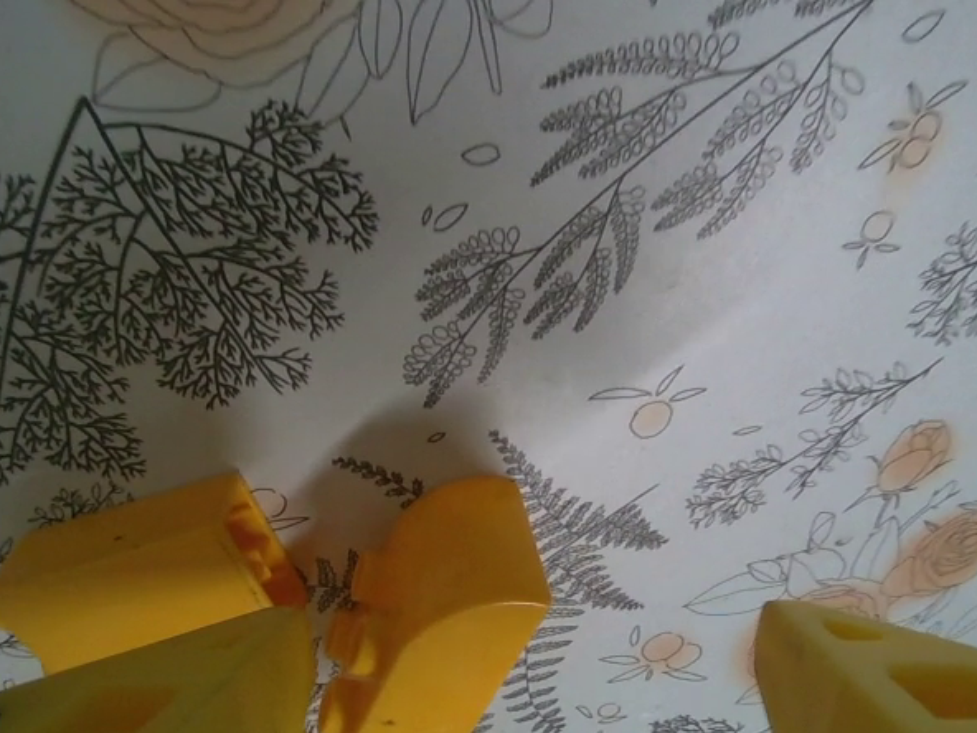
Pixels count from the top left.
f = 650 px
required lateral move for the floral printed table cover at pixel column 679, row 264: right
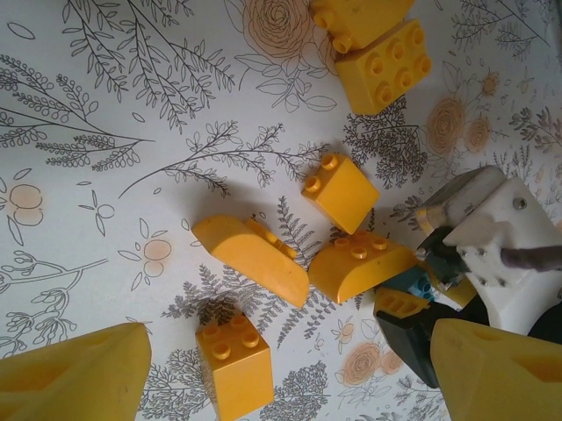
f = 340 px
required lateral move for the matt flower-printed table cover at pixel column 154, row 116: left
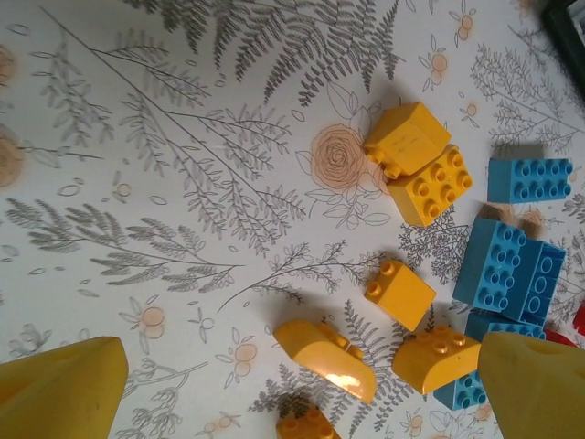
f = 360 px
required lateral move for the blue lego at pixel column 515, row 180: right
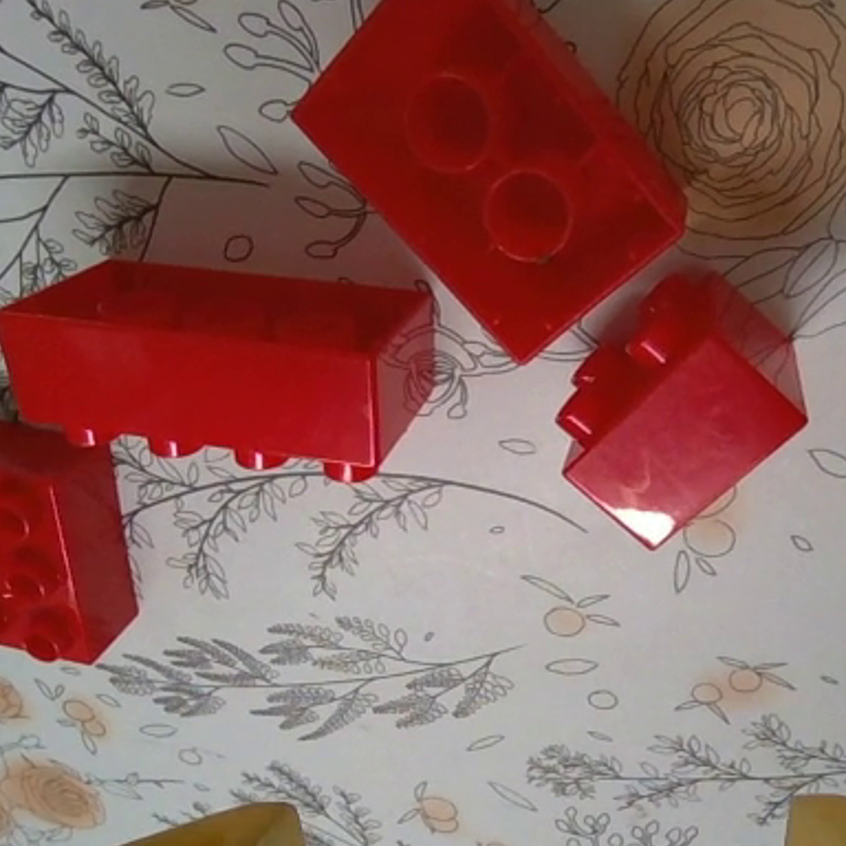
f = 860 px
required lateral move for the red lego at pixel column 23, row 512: left
